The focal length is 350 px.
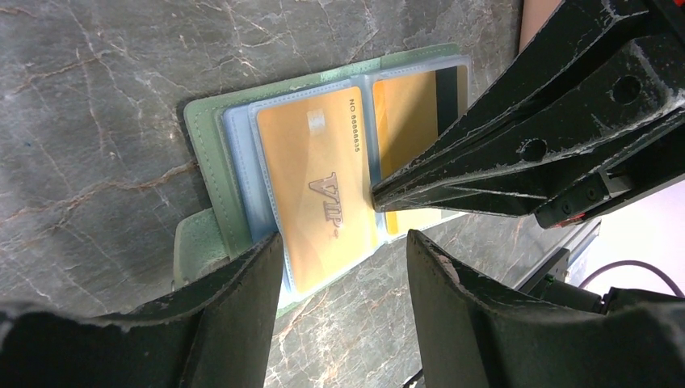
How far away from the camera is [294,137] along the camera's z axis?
0.142 meters

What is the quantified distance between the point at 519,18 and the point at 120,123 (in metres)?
0.282

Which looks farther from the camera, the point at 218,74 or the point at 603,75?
the point at 218,74

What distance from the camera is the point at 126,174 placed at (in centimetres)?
11.4

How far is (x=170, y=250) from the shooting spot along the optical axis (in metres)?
0.129

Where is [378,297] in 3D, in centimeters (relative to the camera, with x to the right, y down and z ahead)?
(1.9, 6.6, 22.3)

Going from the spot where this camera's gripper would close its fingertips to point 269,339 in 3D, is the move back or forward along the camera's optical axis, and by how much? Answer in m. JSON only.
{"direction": "back", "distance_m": 0.030}

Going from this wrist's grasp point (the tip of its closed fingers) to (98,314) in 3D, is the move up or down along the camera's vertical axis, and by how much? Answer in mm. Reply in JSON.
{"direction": "down", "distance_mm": 22}

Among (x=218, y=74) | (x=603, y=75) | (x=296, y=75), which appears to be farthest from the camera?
(x=296, y=75)

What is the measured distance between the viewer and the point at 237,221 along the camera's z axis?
139 millimetres

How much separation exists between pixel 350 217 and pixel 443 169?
0.167 ft

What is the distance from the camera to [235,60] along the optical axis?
0.129m

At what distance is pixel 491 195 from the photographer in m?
0.174

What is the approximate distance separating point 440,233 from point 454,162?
0.389 ft

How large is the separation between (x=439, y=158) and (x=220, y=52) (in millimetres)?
97

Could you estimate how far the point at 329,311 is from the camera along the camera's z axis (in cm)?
19.5

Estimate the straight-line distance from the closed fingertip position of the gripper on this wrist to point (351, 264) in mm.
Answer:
36

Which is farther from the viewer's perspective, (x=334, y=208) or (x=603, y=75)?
(x=334, y=208)

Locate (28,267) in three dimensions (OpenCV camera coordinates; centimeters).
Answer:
(-9.4, 2.1, 10.2)

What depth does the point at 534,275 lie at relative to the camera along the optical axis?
0.431 metres

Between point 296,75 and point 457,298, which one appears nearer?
point 457,298

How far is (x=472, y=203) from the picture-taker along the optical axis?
0.177 m

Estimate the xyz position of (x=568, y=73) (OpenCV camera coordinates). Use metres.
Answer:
(0.074, -0.041, 0.116)

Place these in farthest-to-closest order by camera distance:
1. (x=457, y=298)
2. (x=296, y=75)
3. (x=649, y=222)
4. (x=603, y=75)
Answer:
(x=649, y=222) > (x=296, y=75) > (x=603, y=75) > (x=457, y=298)

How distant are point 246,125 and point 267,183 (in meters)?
0.024

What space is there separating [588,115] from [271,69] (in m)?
0.114

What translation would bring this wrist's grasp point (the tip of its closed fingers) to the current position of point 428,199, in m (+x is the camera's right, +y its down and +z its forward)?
(0.041, -0.017, 0.022)
